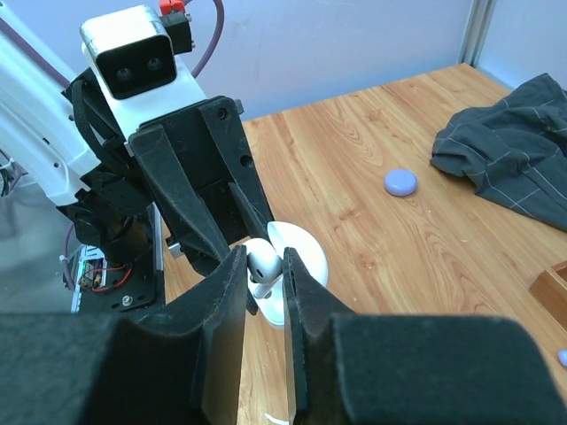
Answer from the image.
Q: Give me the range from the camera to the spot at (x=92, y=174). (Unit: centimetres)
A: 33.3 centimetres.
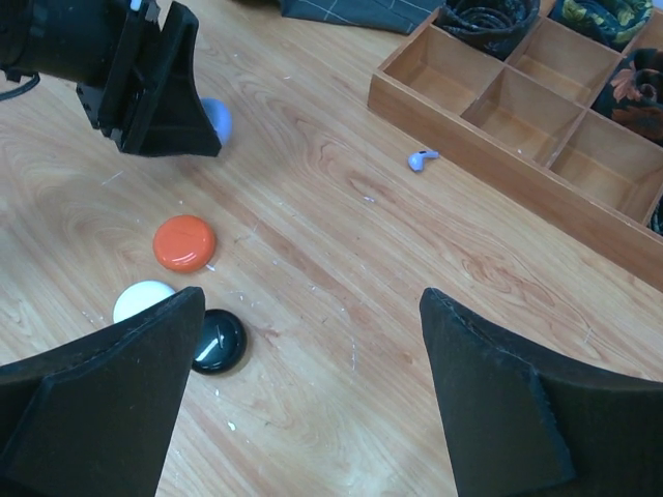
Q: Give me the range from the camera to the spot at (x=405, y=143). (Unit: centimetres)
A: 39.4 centimetres.
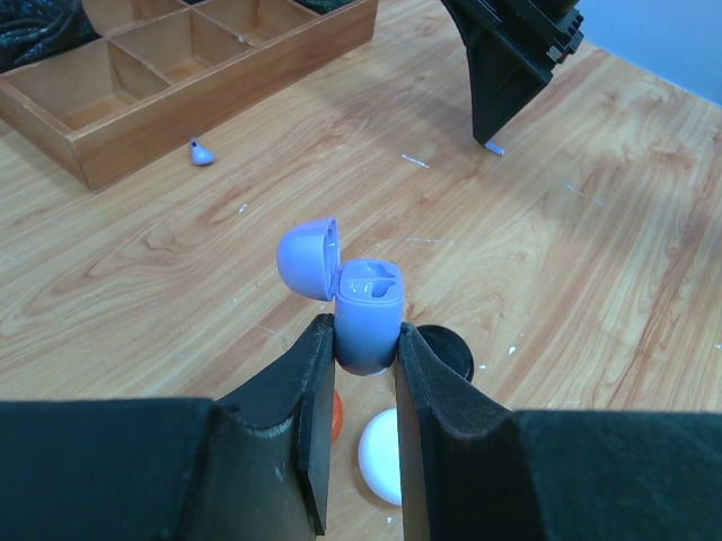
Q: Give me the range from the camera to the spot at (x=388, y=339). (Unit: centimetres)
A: 12.9 centimetres.
